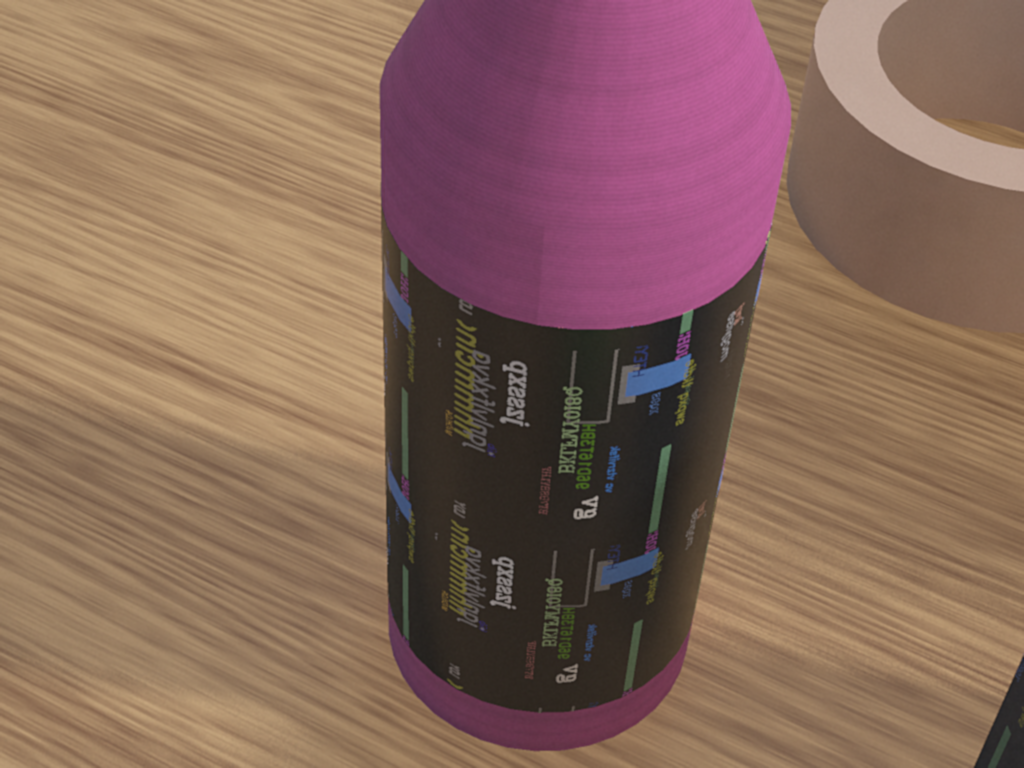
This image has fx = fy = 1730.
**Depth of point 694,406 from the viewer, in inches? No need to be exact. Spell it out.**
Twelve inches

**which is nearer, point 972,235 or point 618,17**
Point 618,17

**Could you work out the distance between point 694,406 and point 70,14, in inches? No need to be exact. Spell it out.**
Thirteen inches

